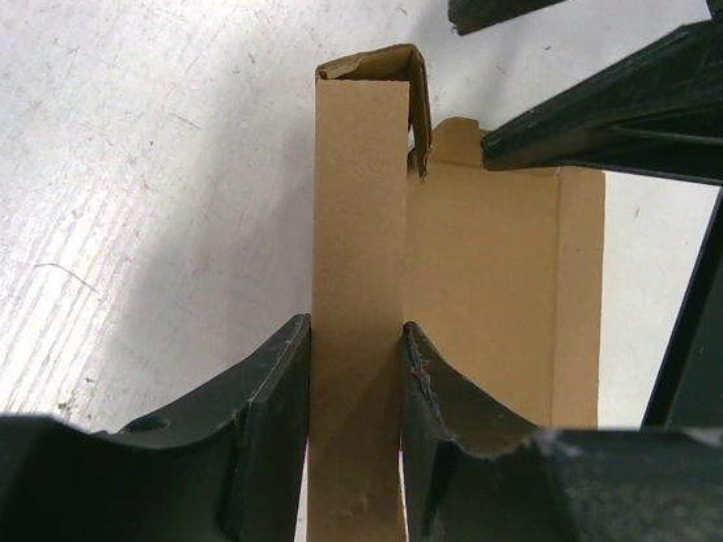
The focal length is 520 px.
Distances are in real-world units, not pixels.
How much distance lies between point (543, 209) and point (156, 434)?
207 millimetres

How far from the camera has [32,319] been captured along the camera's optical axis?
0.174 meters

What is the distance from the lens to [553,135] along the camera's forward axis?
144 millimetres

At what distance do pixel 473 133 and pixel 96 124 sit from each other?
151 millimetres

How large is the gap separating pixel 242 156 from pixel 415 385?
0.133 metres

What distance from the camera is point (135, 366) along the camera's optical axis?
18.7 cm

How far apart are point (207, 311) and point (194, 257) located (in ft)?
0.068

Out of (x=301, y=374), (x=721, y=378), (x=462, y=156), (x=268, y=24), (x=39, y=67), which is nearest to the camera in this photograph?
(x=301, y=374)

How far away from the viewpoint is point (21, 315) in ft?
0.568

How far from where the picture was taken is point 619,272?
273 mm

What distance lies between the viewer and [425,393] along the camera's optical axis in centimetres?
9.1

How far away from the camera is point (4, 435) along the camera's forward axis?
0.033 metres

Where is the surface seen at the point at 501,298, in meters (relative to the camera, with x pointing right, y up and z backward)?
(0.063, -0.012, -0.230)

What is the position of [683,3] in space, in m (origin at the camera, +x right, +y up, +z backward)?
(0.183, 0.152, -0.285)

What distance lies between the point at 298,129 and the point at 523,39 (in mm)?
124

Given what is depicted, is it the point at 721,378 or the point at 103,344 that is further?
the point at 721,378

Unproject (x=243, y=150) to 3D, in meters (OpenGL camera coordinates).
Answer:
(-0.045, 0.046, -0.199)

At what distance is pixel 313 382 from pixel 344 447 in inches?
0.75

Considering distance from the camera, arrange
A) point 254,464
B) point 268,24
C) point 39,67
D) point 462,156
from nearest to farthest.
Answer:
point 254,464, point 39,67, point 268,24, point 462,156

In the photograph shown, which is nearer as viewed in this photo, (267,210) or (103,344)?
(103,344)

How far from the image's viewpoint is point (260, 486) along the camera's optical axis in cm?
7.8

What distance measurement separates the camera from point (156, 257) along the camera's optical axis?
188 millimetres

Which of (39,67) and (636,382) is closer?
(39,67)
